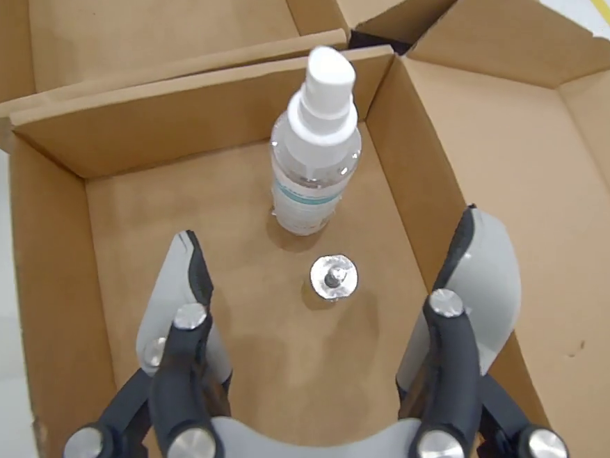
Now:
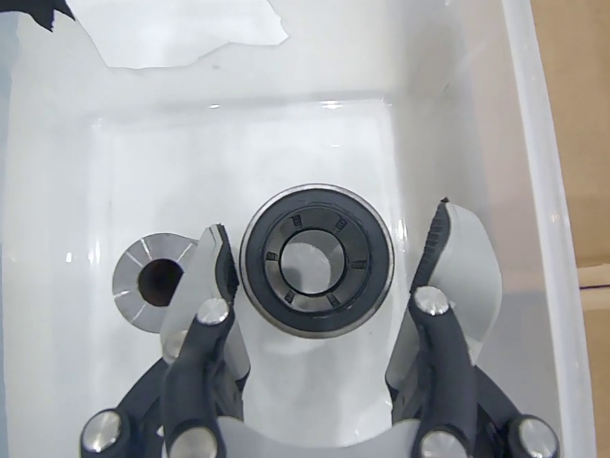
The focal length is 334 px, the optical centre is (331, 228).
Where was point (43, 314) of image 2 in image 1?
out of view
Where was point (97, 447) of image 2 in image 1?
on the gripper
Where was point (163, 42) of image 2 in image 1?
out of view
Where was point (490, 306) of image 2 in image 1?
moved
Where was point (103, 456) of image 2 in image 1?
on the gripper
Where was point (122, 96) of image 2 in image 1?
out of view
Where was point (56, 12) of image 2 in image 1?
out of view
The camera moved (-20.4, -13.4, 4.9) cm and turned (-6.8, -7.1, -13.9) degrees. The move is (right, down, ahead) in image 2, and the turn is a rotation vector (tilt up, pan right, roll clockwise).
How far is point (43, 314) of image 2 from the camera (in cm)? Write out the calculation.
Match in image 1: out of view, so can't triangulate
Depth by eye ≈ 16.7 cm
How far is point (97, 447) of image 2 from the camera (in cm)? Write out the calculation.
Match in image 1: it moves with the camera, so can't triangulate
Depth by eye ≈ 6.5 cm
